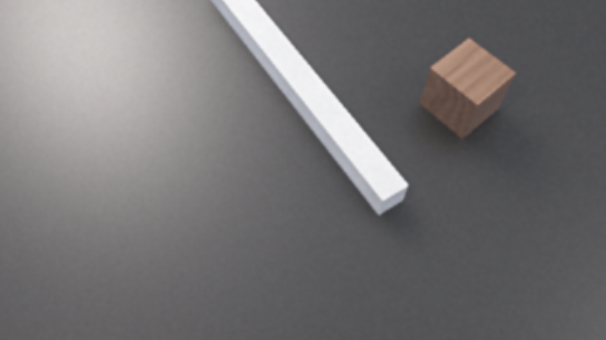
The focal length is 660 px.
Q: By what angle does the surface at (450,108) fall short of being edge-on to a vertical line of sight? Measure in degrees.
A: 0 degrees
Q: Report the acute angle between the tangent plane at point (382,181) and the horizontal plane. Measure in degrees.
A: 1 degree
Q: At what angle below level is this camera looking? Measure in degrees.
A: 60 degrees
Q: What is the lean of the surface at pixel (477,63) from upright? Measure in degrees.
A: 90 degrees
